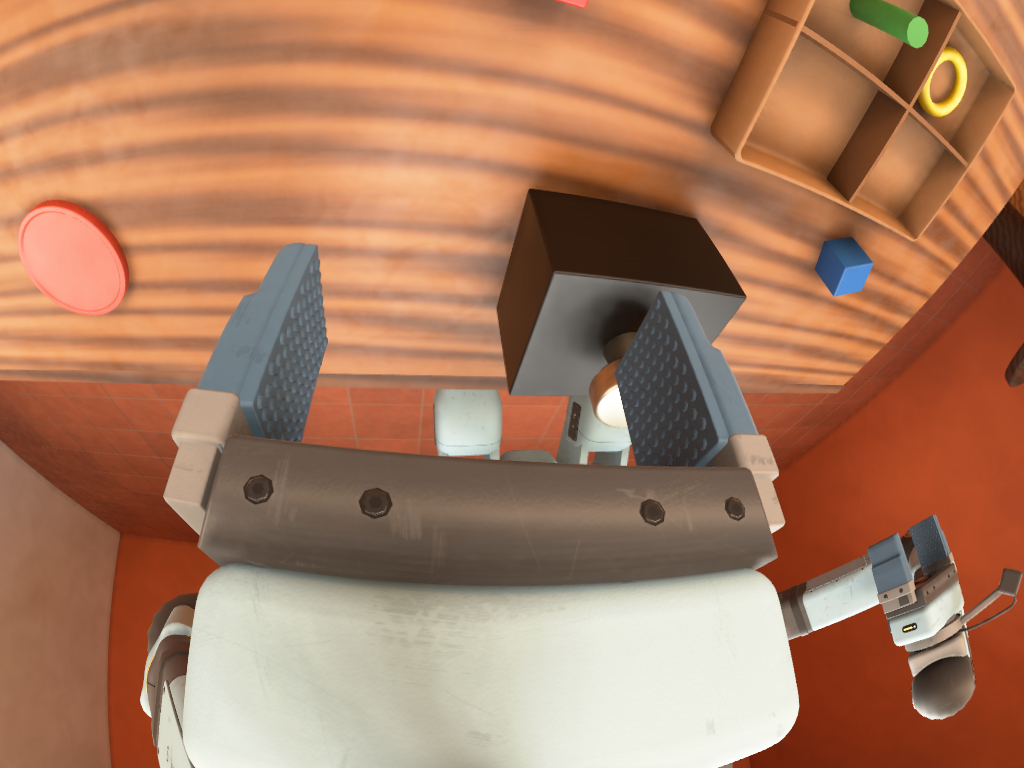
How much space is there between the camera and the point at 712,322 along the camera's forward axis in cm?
28.8

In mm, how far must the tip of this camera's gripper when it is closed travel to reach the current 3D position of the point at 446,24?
186

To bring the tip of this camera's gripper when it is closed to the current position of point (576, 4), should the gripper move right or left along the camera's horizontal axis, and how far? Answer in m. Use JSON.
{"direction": "right", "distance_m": 0.038}

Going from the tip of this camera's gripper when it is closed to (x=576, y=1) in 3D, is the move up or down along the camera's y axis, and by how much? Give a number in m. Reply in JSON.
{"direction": "up", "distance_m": 0.161}

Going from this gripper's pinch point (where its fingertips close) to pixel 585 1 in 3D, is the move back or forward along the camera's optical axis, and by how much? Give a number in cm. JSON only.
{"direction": "forward", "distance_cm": 3.0}

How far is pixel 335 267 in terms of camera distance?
0.319 m

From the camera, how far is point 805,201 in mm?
308

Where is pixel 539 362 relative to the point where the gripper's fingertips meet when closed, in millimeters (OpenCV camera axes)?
(26, 6, 172)

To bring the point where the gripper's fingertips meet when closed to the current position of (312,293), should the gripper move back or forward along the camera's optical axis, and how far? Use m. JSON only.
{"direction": "back", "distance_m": 0.024}

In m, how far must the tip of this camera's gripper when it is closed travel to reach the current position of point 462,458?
0.068

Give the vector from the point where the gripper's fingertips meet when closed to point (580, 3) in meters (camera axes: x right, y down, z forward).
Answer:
(0.040, -0.161, 0.031)

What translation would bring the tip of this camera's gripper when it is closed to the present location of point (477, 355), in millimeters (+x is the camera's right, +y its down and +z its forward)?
(-25, -7, 302)

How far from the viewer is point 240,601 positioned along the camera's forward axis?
0.152 feet

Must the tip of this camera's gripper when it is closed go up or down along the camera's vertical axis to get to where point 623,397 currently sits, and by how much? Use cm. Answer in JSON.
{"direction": "down", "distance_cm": 2.5}

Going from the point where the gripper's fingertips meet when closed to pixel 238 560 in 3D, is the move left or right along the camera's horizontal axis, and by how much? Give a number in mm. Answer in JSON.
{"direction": "left", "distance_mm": 31}

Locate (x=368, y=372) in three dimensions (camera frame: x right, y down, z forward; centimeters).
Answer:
(-14.1, -1.1, 43.0)

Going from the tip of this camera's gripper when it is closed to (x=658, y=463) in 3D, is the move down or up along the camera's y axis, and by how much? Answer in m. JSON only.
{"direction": "down", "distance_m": 0.042}
